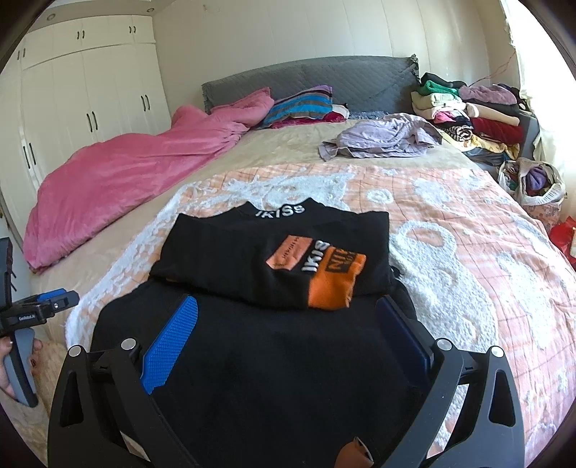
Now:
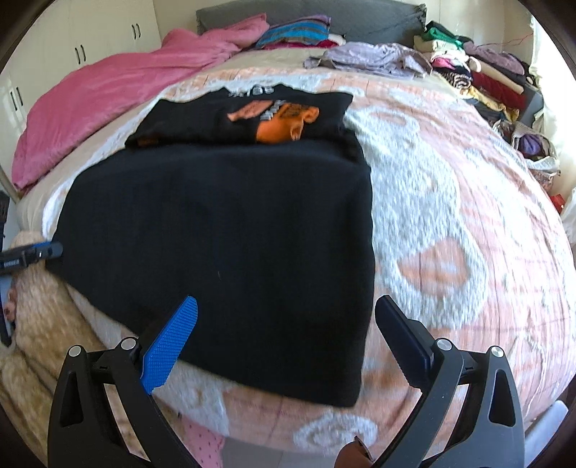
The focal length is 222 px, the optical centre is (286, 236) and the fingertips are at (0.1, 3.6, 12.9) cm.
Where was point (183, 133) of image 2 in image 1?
[219, 285]
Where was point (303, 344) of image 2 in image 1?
out of view
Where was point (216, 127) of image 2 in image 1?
[257, 282]
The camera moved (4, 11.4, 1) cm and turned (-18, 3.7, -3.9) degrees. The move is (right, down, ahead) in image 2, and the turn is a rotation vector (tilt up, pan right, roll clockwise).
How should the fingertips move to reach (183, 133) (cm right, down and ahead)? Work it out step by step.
In image 1: (219, 285)
Lens distortion: too large to triangulate
Estimated depth ≈ 26.0 cm
Right of the camera ≈ -14.3 cm
Down from the camera ≈ -14.3 cm
Offset = (right, down, depth) − fingertips = (-14.3, -14.3, 26.0) − (0.1, 3.6, 12.9) = (-14.4, -17.9, 13.1) cm
Between the fingers? no
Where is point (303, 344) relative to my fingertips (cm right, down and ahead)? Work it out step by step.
In image 1: out of view, so can't triangulate
Estimated depth ≈ 11.8 cm
Right of the camera ≈ 1.0 cm
Down from the camera ≈ 6.3 cm
Offset = (right, down, depth) − fingertips = (1.0, 6.3, 11.8) − (0.1, 3.6, 12.9) = (0.9, 2.7, -1.1) cm
Between the fingers? no
